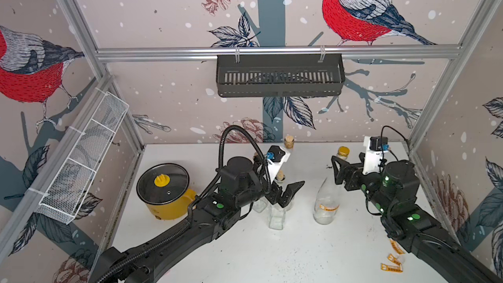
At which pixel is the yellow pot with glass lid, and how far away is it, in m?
(164, 190), 0.924 m
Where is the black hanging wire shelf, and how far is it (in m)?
(235, 78), 0.949 m
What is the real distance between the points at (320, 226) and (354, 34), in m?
0.644
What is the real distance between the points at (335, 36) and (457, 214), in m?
0.732
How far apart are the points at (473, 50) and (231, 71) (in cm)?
77.7
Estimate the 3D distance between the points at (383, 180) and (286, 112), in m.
0.644
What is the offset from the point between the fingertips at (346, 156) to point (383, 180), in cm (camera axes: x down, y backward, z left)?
5.7, 18.3, -2.5
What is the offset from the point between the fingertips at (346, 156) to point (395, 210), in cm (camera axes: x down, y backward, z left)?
12.0, 18.4, -4.9
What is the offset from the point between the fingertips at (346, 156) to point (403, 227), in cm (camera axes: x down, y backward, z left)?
14.8, 21.2, -5.1
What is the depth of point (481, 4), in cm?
83.8
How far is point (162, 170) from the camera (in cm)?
100.1
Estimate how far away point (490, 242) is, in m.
0.831
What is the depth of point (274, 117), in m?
1.183
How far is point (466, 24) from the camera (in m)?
0.890
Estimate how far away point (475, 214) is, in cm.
89.3
